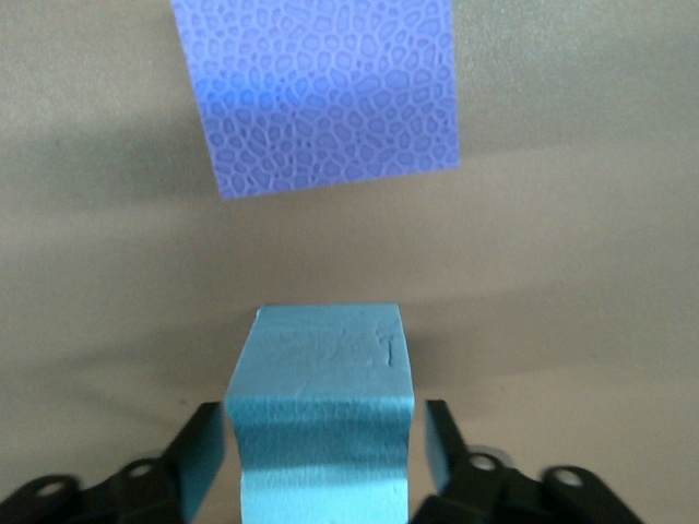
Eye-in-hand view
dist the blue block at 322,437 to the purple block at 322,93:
100 mm.
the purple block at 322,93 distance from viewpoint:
98 mm.
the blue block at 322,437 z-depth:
131 mm.
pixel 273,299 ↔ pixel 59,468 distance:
155 mm.
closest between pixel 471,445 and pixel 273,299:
Pixel 273,299.
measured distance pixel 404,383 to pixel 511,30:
121 mm.
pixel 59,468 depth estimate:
217 mm.
